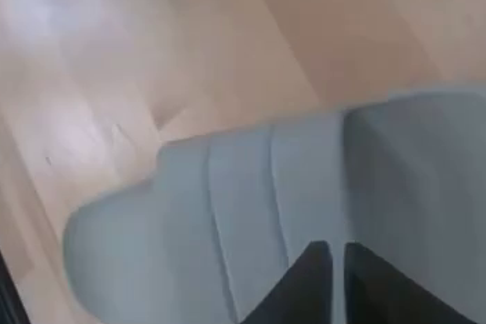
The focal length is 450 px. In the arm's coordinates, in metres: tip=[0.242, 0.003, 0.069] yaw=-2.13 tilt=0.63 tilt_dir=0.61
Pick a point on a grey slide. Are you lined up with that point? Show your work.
Grey slide: at (414, 174)
Going straight down, the gripper lands at: (402, 237)
Error right in the image ≈ 0.001 m
Error up in the image ≈ 0.021 m
Image right, in the arm's axes = (cos(yaw), sin(yaw)) = (cos(-2.13), sin(-2.13)) = (-0.531, -0.848)
Image up, in the arm's axes = (-sin(yaw), cos(yaw)) = (0.848, -0.531)
Move = error right × image right + error up × image up = 0.001 × (-0.531, -0.848) + 0.021 × (0.848, -0.531) = (0.017, -0.012) m
Goal = tip + move = (0.242, 0.003) + (0.017, -0.012) = (0.259, -0.009) m
Distance to move = √(0.017² + (-0.012)²) = 0.021 m
Lined up (within 0.02 m)? 0.021 ≥ 0.02, so no
